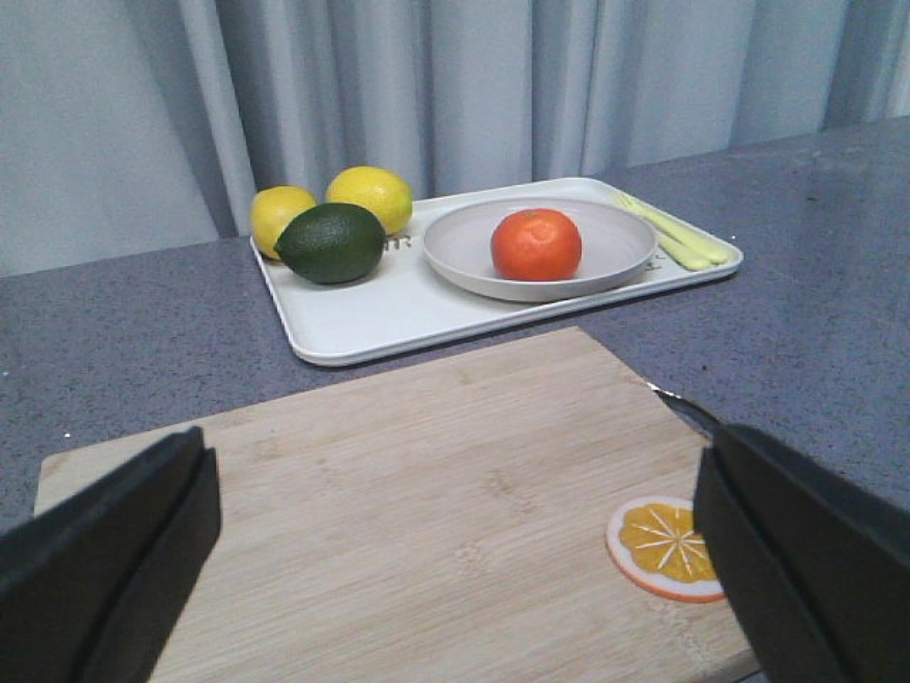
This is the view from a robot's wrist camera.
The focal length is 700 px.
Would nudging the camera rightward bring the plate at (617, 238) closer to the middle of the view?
yes
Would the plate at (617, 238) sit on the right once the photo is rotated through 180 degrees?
no
